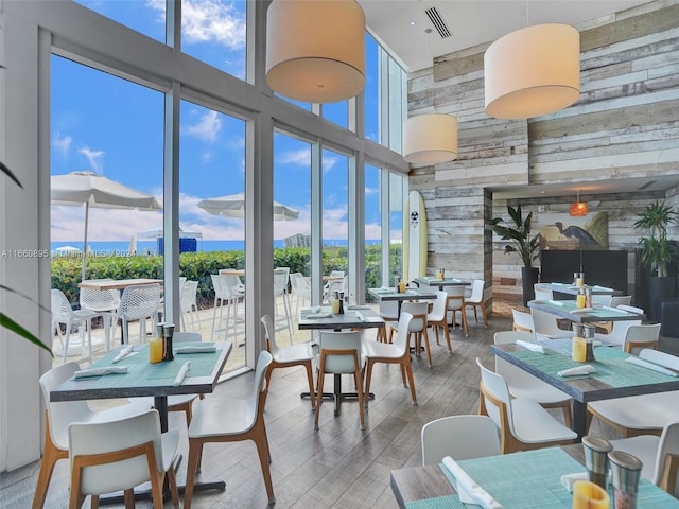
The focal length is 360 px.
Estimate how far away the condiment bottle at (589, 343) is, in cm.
230.3
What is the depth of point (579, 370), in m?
2.066
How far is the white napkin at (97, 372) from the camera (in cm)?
205.3
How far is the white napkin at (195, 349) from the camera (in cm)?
249.6
